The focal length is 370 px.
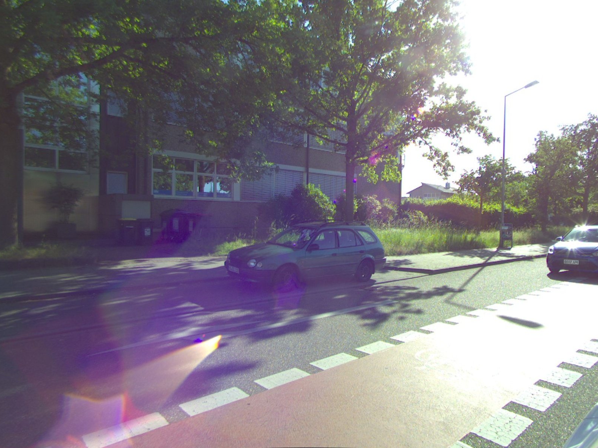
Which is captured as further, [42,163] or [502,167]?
[502,167]

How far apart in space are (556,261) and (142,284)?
1150 cm

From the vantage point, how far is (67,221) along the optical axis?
16656 millimetres

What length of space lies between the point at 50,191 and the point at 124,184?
445cm

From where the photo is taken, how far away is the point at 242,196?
882 inches

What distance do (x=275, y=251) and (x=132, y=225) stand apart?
910cm

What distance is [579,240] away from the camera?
1083 cm

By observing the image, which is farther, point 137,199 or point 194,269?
point 137,199

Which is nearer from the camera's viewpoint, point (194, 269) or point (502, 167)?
point (194, 269)

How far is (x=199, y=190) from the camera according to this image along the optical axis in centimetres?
2546

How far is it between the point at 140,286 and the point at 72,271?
2.07 meters

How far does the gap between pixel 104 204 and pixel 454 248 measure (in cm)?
1644

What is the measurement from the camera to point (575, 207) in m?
63.7

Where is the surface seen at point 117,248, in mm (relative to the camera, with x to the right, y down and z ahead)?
(-6284, 821, 13099)

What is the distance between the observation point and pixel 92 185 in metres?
17.2

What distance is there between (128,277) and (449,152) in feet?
51.6

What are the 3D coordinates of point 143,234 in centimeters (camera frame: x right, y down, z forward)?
(-618, 40, 1498)

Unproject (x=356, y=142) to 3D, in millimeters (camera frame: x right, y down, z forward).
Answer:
(2451, -3310, 15532)

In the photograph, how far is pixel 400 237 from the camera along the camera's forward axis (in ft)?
53.0

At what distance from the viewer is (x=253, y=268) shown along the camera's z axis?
7.49m

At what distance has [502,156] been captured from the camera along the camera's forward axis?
2380 cm

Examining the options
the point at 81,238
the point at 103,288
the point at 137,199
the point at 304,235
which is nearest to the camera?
the point at 103,288

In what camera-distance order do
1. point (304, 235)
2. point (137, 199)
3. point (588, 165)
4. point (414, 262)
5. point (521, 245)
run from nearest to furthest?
point (304, 235) → point (414, 262) → point (137, 199) → point (521, 245) → point (588, 165)
